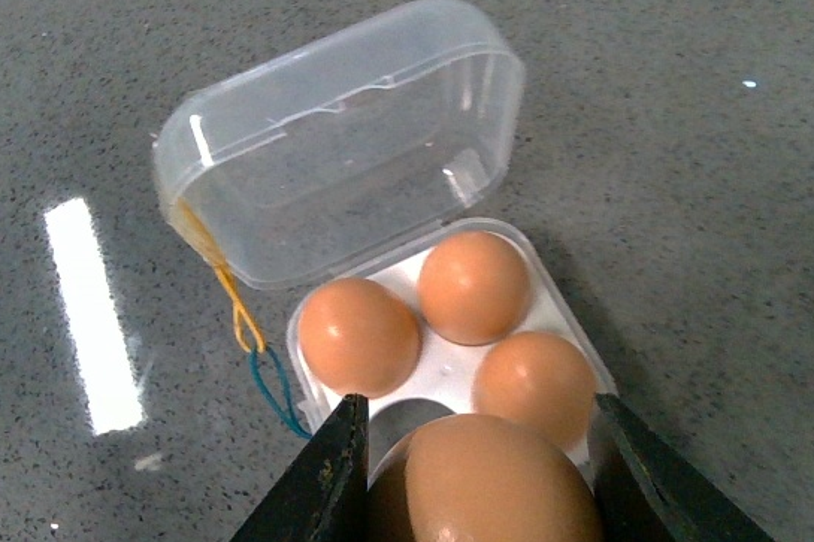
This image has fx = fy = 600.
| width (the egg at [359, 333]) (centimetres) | 4.5 |
